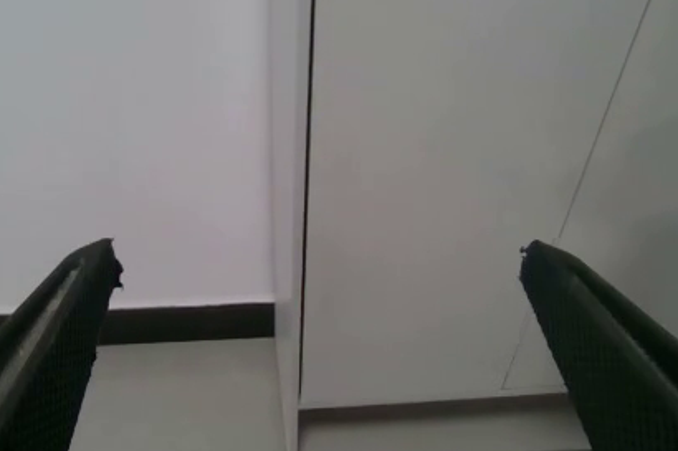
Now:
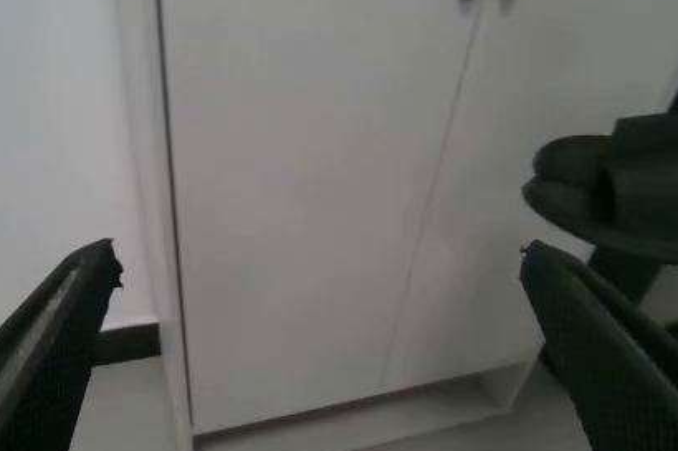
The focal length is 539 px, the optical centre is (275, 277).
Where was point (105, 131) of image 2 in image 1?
[245, 107]
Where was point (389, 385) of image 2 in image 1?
[512, 390]
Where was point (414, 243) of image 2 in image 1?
[556, 227]
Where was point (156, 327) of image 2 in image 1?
[272, 307]
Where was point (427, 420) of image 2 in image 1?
[551, 441]
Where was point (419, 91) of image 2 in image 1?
[577, 51]
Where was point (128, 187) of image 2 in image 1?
[260, 164]
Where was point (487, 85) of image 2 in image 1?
[659, 47]
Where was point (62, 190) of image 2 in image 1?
[200, 163]
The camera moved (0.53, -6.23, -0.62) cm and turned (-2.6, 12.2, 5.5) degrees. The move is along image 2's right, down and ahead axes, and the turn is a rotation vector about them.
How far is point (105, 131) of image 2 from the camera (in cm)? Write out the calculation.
In image 1: (245, 107)
Lens distortion: small
Without the rotation = (245, 107) rotated by (2.6, -12.2, -5.5) degrees = (107, 82)
Parallax in y = 82 - 131 = -49 px
Pixels from centre = 82 - 277 = -195 px
Depth = (focal length * move down - pixels from centre * move ahead) / parallax = (539 * (-6.23) - (-195) * (-0.62)) / (-49) = (-3357.97 - 120.9) / (-49) = -3478.87 / (-49) = 71.0 cm
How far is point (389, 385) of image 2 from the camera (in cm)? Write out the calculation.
In image 1: (512, 390)
Lens distortion: small
Without the rotation = (512, 390) rotated by (2.6, -12.2, -5.5) degrees = (392, 342)
Parallax in y = 342 - 385 = -43 px
Pixels from centre = 342 - 277 = 65 px
Depth = (focal length * move down - pixels from centre * move ahead) / parallax = (539 * (-6.23) - 65 * (-0.62)) / (-43) = (-3357.97 - (-40.3)) / (-43) = -3317.67 / (-43) = 77.2 cm
